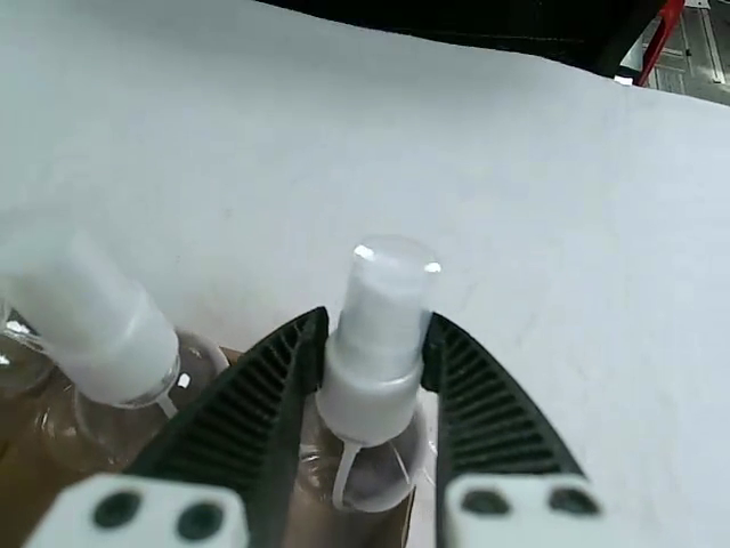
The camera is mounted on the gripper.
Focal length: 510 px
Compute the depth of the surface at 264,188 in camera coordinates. about 27.3 centimeters
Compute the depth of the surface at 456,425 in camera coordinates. about 9.8 centimeters
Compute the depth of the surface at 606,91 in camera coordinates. about 33.5 centimeters
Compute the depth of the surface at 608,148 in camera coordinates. about 31.0 centimeters
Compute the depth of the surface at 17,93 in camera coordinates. about 29.2 centimeters
